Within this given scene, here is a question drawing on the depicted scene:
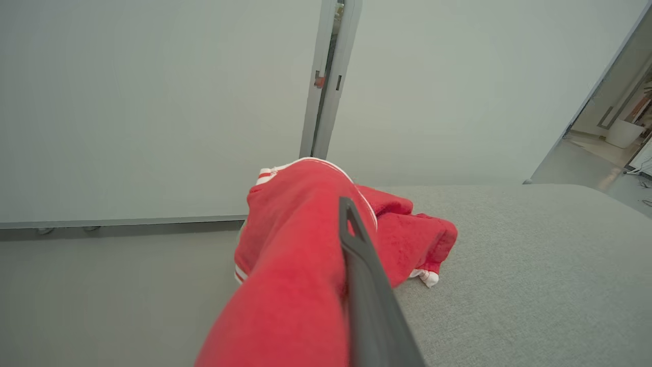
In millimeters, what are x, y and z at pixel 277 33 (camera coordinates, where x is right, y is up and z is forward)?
(-100, 309, 508)

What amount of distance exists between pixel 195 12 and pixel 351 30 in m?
0.316

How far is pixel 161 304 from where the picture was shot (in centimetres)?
54.4

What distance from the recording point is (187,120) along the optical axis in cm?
55.0

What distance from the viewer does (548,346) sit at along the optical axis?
24.4 cm

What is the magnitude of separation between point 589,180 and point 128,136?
2939 millimetres

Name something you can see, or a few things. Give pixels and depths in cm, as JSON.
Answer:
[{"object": "held cloth", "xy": [291, 285], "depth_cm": 6.2}]

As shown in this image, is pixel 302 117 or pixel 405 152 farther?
pixel 405 152

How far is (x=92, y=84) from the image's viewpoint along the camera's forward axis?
46.2cm

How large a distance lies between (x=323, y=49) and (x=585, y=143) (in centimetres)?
369.8

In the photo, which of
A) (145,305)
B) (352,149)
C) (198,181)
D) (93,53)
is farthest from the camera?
(352,149)

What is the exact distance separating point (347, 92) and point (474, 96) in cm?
40.0

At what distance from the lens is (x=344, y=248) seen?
78 millimetres

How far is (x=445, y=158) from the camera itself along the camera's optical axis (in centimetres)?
84.3

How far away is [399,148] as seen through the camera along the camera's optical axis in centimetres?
76.5

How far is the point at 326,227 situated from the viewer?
0.277 ft

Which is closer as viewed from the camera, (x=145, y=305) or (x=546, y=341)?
(x=546, y=341)

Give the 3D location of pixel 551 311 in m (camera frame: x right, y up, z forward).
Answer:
(0.268, -0.153, 0.283)
